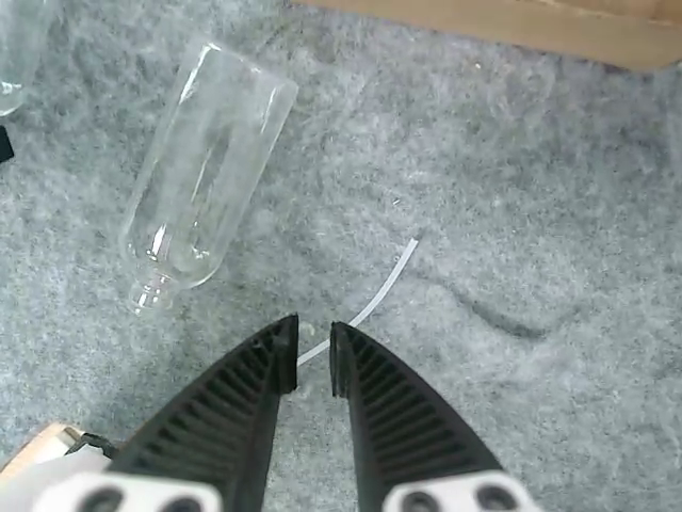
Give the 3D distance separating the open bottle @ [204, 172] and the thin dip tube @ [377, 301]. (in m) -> Roughly 0.096 m in a straight line.
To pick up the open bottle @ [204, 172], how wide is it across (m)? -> Maybe 0.052 m.
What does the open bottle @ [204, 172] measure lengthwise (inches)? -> My estimate is 4.8 in.
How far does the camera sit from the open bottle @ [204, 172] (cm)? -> It's about 21.4 cm away.
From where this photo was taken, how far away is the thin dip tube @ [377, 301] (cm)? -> 21.4 cm, roughly.
